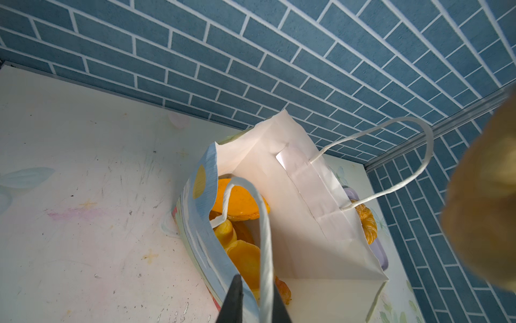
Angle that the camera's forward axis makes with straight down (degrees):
44
